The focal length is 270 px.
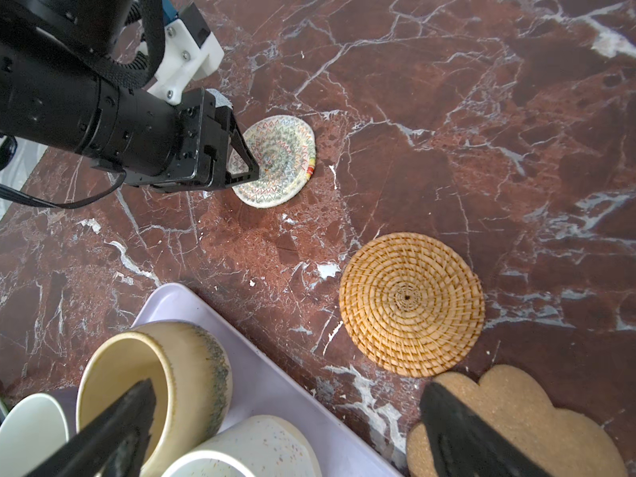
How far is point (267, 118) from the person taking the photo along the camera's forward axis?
31.3 cm

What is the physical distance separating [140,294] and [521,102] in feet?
1.389

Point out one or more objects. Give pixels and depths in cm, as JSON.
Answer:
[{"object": "tray", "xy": [266, 368], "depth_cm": 23.8}]

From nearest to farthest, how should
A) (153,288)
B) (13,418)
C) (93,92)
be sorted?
(93,92) → (13,418) → (153,288)

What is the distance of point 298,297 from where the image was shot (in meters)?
0.254

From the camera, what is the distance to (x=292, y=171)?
0.286m

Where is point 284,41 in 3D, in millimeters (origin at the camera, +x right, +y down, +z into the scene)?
(-47, -243, 353)

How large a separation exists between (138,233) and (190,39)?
0.730 ft

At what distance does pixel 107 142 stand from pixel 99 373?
0.517 feet

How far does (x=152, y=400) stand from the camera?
86 mm

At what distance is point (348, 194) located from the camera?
272 millimetres

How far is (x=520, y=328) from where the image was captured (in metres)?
0.215

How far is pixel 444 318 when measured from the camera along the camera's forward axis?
8.76 inches

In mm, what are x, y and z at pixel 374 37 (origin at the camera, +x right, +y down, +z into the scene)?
(62, -215, 320)

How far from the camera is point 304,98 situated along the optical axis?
1.043ft

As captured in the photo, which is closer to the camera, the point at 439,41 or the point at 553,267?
the point at 553,267

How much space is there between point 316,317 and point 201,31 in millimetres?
252

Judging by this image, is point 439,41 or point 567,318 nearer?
point 567,318
